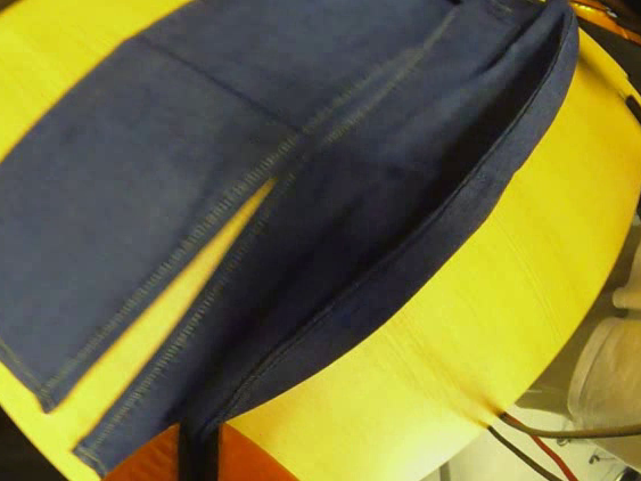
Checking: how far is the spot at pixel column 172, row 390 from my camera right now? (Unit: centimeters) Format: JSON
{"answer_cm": 20.7}

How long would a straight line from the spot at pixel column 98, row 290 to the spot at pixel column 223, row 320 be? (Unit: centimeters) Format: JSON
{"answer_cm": 9.1}

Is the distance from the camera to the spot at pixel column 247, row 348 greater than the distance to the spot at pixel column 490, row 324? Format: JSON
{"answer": false}

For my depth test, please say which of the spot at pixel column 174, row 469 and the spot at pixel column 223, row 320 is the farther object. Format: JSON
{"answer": "spot at pixel column 223, row 320"}

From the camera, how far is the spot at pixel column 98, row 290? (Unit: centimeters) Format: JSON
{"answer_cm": 21.1}

